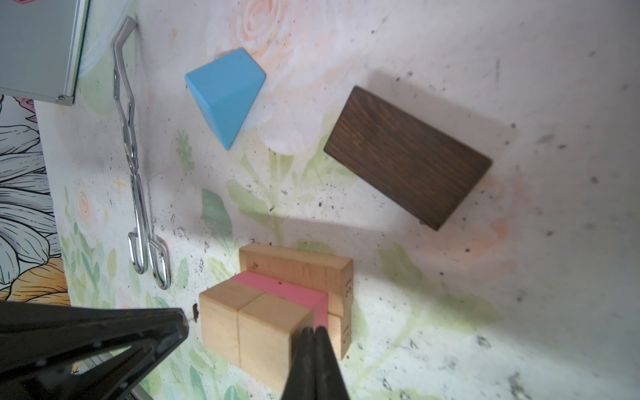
Q: What's the z-distance of the surface at (286, 182) from the camera? (in mm) A rough figure will do.
A: I'd estimate 139mm.
Q: What's the z-distance of the surface at (132, 236) from the camera? (in mm) A rough figure will do.
A: I'd estimate 253mm.
Q: What's the z-distance of the surface at (113, 198) from the camera? (in mm) A rough figure will do.
A: I'd estimate 277mm.
Q: What's the z-distance of the surface at (408, 58) from the camera? (in mm) A rough figure will do.
A: I'd estimate 97mm.
Q: What's the z-distance of the surface at (353, 291) from the camera? (in mm) A rough figure will do.
A: I'd estimate 125mm.
Q: What's the z-distance of the surface at (578, 286) from the camera? (in mm) A rough figure will do.
A: I'd estimate 80mm.
Q: Let me know the depth of the surface at (73, 220). (in mm) A rough figure will do.
A: Maybe 371mm.
